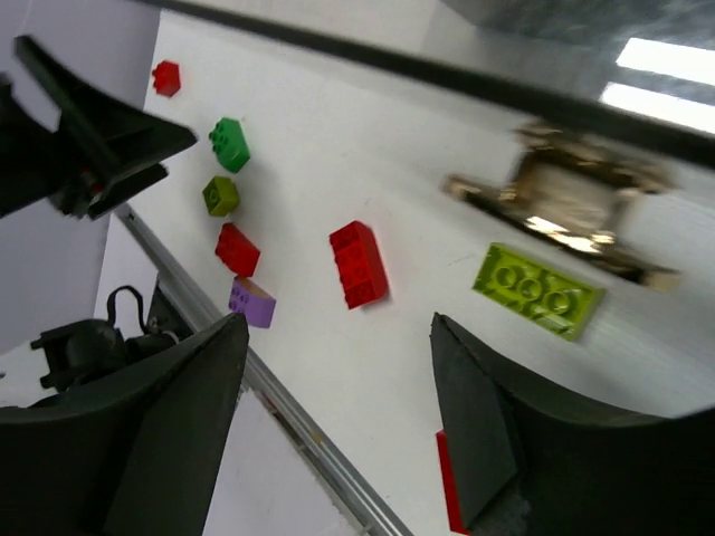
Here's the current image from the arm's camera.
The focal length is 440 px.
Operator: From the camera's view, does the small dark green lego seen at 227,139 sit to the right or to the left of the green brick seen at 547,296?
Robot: Left
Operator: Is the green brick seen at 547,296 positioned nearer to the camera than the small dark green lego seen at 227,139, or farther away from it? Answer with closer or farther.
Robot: Closer
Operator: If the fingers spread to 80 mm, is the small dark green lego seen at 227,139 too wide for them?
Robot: No
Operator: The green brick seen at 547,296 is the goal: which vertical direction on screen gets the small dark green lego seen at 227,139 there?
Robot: Down
